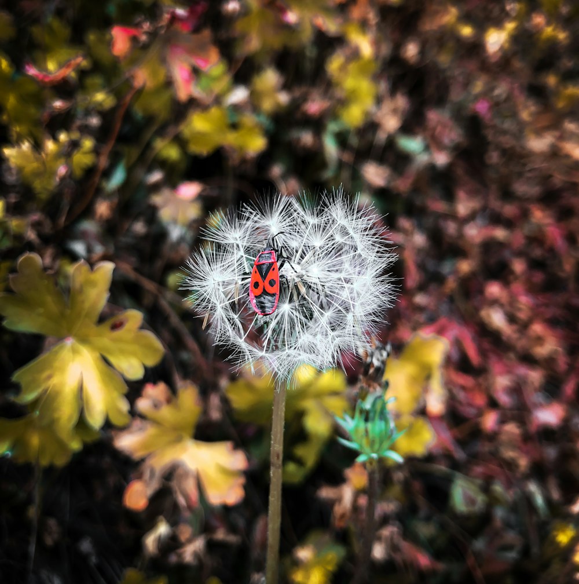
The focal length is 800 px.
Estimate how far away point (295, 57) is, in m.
0.189
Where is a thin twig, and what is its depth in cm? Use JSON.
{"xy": [102, 157], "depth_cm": 17.1}
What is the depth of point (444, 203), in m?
0.201
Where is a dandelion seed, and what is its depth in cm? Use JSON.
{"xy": [309, 281], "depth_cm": 11.7}
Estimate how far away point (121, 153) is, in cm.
17.5
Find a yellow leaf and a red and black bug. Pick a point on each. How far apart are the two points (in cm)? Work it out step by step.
Yellow leaf: pixel (182, 446), depth: about 15.5 cm
Red and black bug: pixel (266, 280), depth: about 11.0 cm
Gap in the image plane: about 3.6 cm
Depth gap = 15.5 - 11.0 = 4.5 cm
Distance = sqrt(gap in the image plane^2 + depth gap^2) = sqrt(3.6^2 + 4.5^2) = 5.8 cm
